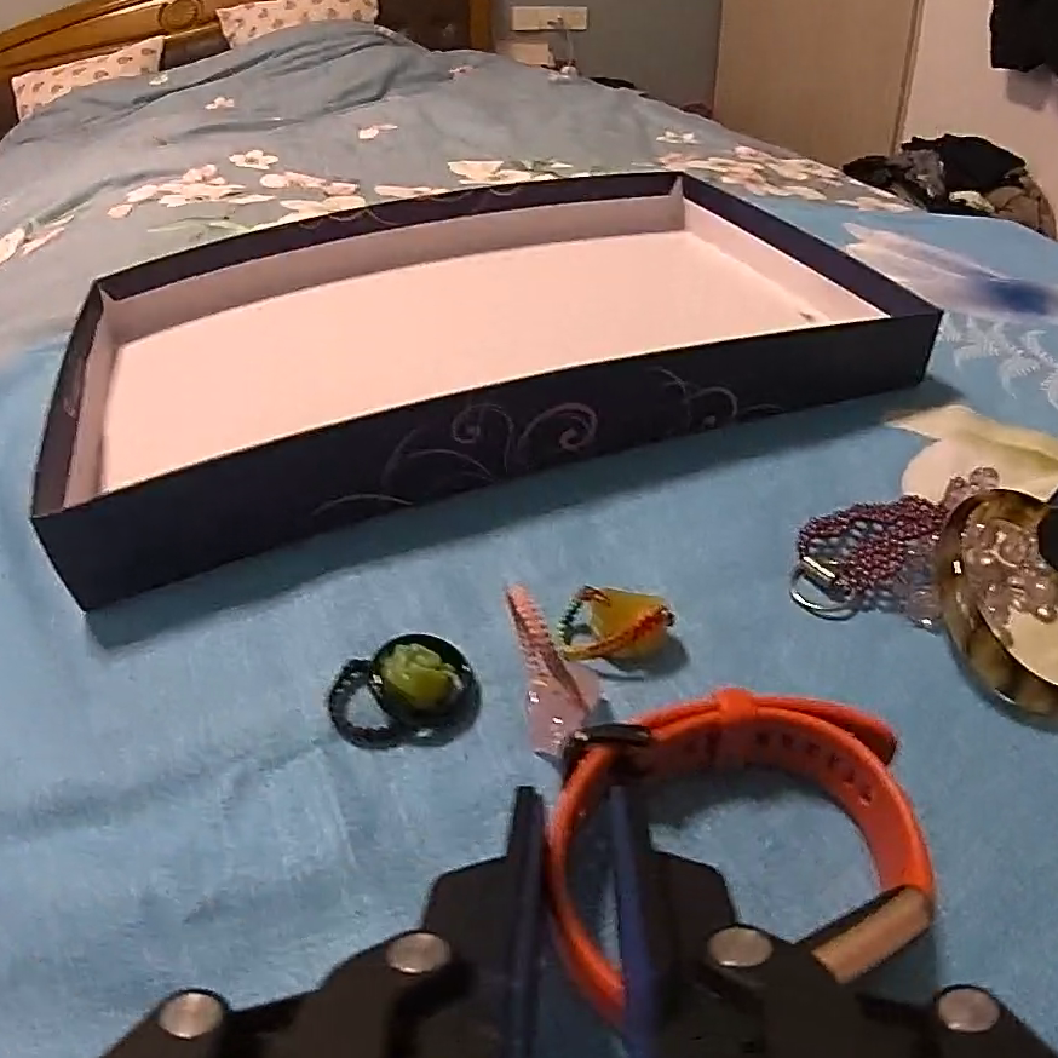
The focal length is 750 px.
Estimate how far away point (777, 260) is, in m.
0.31
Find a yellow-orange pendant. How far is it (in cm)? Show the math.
Position in the image: (608, 625)
Edge pixels: (560, 621), (669, 633)
Size in pixels = √((669 - 560)² + (633 - 621)²) = 110 px
Physical size ≈ 2.4 cm
Distance from the camera = focal length · physical size / size in pixels = 750 · 2.4 / 110 = 16.4 cm
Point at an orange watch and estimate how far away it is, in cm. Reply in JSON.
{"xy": [829, 745], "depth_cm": 13.5}
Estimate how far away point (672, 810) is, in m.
0.14
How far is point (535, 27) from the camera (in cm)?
182.5
